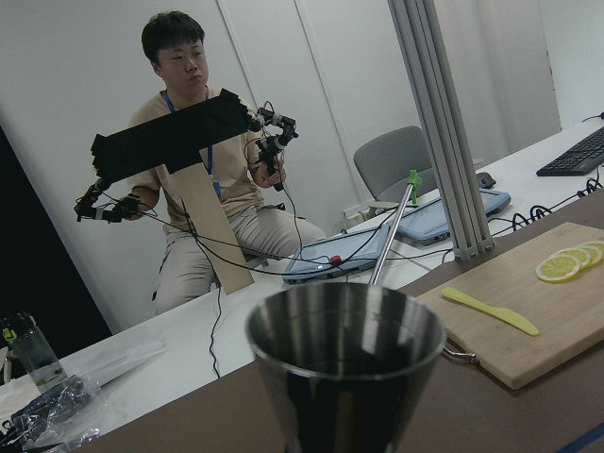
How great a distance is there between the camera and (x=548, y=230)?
0.78 metres

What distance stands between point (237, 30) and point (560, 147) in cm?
175.2

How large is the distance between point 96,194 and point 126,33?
1315 millimetres

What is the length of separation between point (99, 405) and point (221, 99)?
0.81 meters

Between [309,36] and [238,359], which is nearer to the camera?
[238,359]

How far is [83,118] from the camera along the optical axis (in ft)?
7.46

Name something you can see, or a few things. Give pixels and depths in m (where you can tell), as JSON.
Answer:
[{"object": "steel jigger", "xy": [344, 362]}, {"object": "person", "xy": [236, 175], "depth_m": 1.707}]

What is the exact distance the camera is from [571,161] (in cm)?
129.7

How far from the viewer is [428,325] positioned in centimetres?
29.7

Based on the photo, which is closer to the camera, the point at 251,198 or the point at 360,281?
the point at 360,281

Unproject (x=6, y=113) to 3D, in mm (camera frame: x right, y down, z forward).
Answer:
(-1463, -569, 2156)

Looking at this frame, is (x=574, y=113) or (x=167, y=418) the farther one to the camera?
(x=574, y=113)

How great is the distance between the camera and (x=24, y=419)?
0.92m

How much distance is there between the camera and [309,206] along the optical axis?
9.062 ft

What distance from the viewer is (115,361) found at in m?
1.06

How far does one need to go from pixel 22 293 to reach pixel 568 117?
3000mm

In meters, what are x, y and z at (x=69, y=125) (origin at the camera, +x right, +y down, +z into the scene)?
(-1.201, -0.535, 2.257)

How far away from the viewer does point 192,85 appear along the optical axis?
154.1 centimetres
